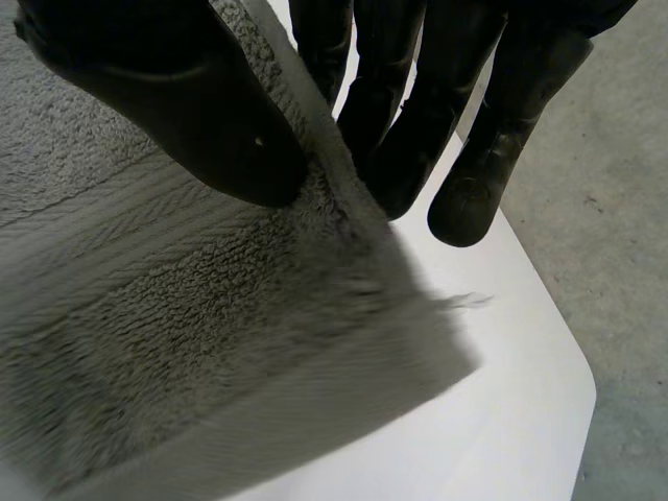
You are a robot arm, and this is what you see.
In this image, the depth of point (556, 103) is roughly 53.9 cm.
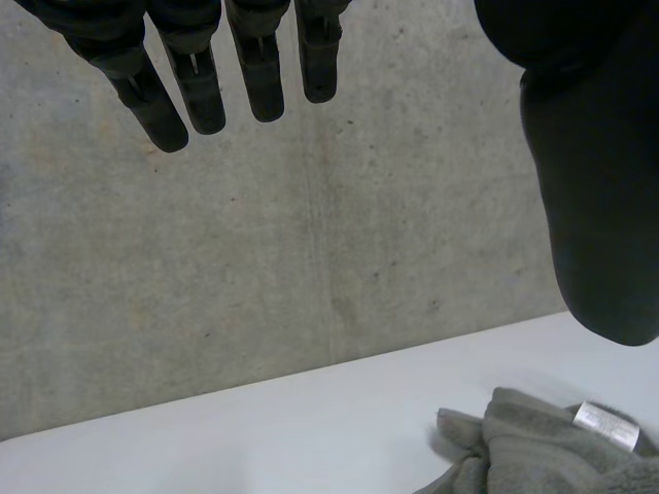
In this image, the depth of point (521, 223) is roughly 81.4 cm.
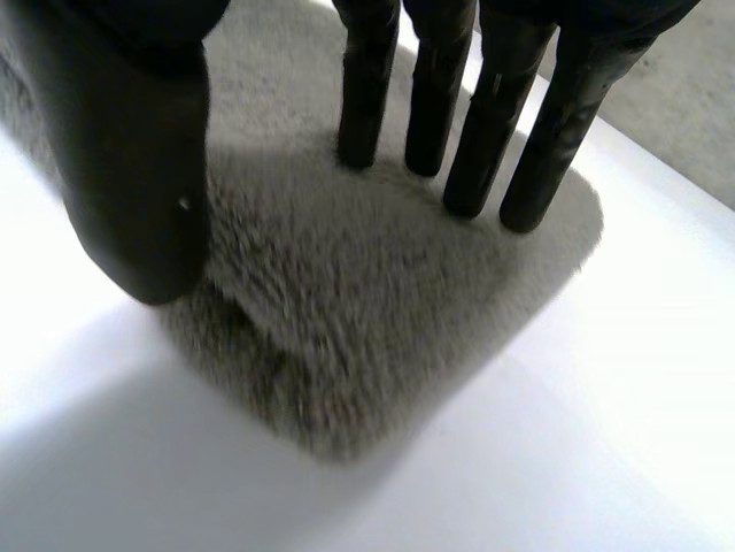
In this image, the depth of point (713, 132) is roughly 53.9 cm.
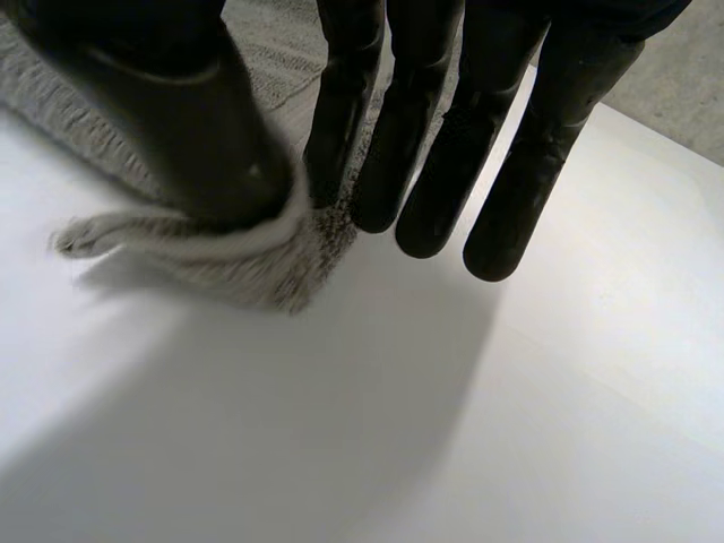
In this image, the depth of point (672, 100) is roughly 54.9 cm.
